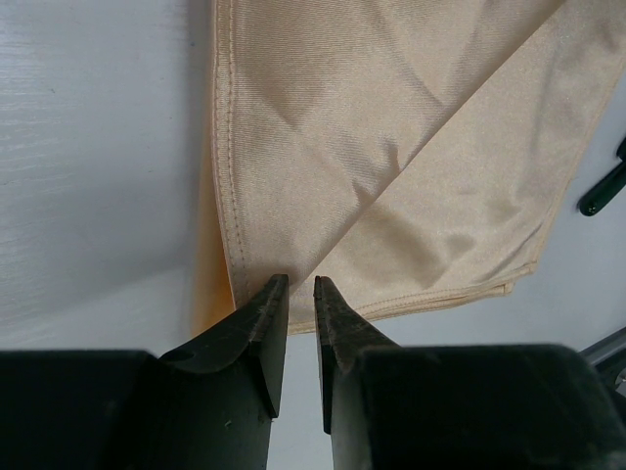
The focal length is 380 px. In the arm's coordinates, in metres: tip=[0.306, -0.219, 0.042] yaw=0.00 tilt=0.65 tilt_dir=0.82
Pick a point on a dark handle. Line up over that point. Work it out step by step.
Dark handle: at (601, 195)
Going straight down, the gripper lands at: (279, 259)
Error right in the picture ≈ 0.258 m
Error up in the picture ≈ -0.012 m, after correcting for the viewing angle (in raw pixels, the point is above the landing spot)
Picture right, in the arm's axes = (cos(yaw), sin(yaw)) = (cos(0.00), sin(0.00)) = (1.000, 0.000)
Picture up, in the arm's axes = (-sin(yaw), cos(yaw)) = (0.000, 1.000)
Move = error right · picture right + error up · picture up = 0.258 · (1.000, 0.000) + (-0.012) · (0.000, 1.000) = (0.258, -0.012) m
Target = tip + move = (0.306, -0.219) + (0.258, -0.012) = (0.564, -0.231) m
Distance to move = √(0.258² + (-0.012)²) = 0.258 m
Lined up already (within 0.02 m)? 0.258 ≥ 0.02, so no
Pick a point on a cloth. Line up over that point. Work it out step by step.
Cloth: at (396, 142)
Going straight down, the gripper lands at: (279, 259)
Error right in the picture ≈ 0.060 m
Error up in the picture ≈ 0.044 m
Picture right, in the arm's axes = (cos(yaw), sin(yaw)) = (cos(0.00), sin(0.00)) = (1.000, 0.000)
Picture up, in the arm's axes = (-sin(yaw), cos(yaw)) = (0.000, 1.000)
Move = error right · picture right + error up · picture up = 0.060 · (1.000, 0.000) + 0.044 · (0.000, 1.000) = (0.060, 0.044) m
Target = tip + move = (0.306, -0.219) + (0.060, 0.044) = (0.366, -0.175) m
Distance to move = √(0.060² + 0.044²) = 0.074 m
Lined up already (within 0.02 m)? 0.074 ≥ 0.02, so no
